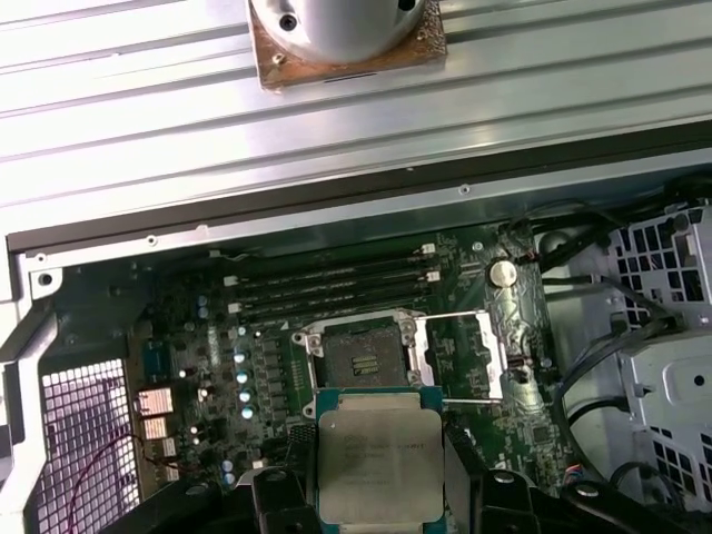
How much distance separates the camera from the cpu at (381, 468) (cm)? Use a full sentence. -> The range from the camera to the cpu at (381, 468) is 15.1cm.
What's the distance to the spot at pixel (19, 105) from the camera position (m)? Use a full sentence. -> The spot at pixel (19, 105) lies at roughly 0.368m from the camera.
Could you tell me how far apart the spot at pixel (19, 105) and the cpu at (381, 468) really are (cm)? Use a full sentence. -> The straight-line distance between the spot at pixel (19, 105) and the cpu at (381, 468) is 41.8cm.
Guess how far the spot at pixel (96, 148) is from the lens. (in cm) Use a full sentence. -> The distance between the lens and the spot at pixel (96, 148) is 36.5cm.
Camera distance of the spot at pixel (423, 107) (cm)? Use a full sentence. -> Along the camera's viewing axis, the spot at pixel (423, 107) is 36.5cm out.
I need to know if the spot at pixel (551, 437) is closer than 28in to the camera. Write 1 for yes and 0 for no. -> 1
